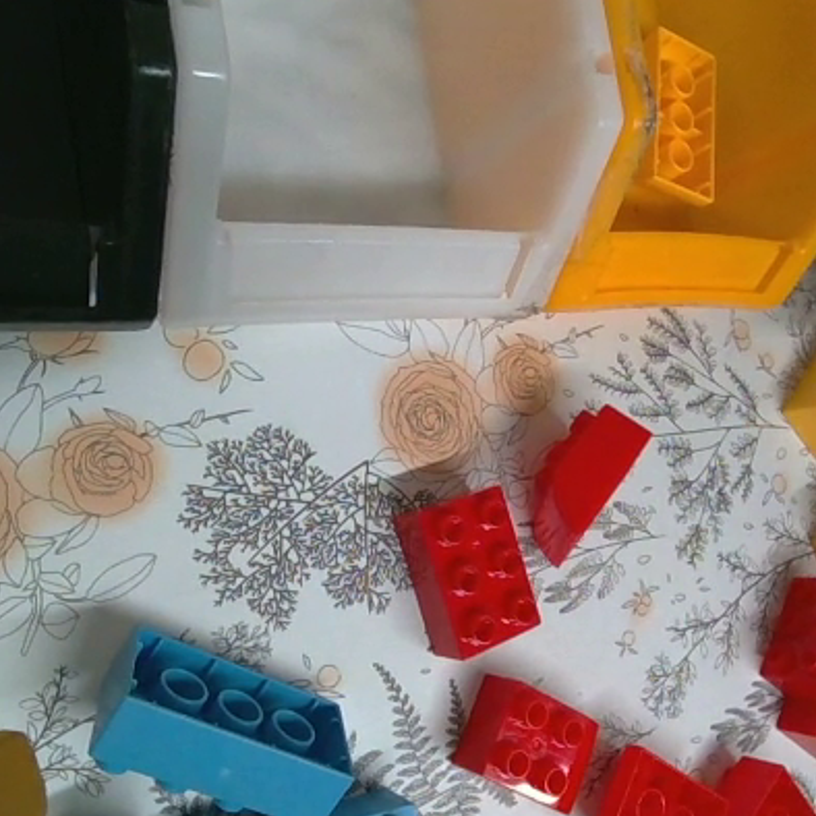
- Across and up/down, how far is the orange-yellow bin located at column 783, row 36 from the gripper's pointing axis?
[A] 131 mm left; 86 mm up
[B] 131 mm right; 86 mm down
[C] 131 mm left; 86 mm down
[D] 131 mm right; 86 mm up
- [D]
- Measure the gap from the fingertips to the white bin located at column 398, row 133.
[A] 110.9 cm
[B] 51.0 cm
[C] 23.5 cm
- [C]
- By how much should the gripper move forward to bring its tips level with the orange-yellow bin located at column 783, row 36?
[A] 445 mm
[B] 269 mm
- [B]
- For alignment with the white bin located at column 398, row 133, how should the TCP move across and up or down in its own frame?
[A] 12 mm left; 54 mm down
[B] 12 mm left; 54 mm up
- [B]
